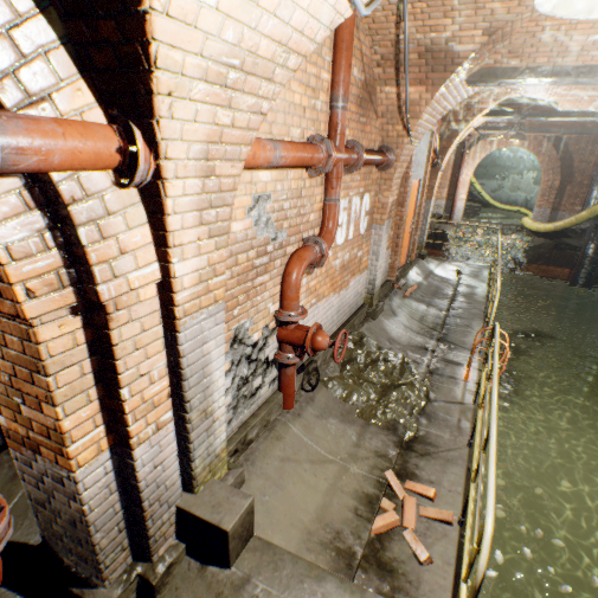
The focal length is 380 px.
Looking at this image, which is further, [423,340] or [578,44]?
[423,340]

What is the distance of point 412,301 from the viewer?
879 cm

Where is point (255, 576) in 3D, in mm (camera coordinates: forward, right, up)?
(2777, -337, -2142)

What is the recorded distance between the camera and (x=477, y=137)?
60.1ft

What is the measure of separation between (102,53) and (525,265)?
18786 millimetres

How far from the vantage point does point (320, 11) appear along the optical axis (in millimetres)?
2188

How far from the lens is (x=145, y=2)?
1.44 metres

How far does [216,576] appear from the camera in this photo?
2782 millimetres

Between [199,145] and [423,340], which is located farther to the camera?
[423,340]

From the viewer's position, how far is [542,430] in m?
12.9

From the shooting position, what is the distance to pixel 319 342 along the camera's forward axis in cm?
393

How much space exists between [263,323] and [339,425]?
5.74 ft

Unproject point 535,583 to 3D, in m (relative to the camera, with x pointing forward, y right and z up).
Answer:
(7.73, 5.21, -6.26)

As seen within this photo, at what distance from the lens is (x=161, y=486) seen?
8.79 ft

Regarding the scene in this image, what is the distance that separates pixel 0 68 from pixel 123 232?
0.76m

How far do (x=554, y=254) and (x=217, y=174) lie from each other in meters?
18.1

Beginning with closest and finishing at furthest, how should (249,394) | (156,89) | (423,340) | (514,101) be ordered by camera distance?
(156,89)
(249,394)
(423,340)
(514,101)

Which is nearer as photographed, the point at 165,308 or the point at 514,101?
the point at 165,308

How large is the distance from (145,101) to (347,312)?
502 centimetres

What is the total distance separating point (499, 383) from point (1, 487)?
52.9 feet

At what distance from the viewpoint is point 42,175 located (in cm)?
170

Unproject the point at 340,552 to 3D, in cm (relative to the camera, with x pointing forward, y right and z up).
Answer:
(313, 36, -221)

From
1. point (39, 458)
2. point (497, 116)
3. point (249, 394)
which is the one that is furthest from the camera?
point (497, 116)
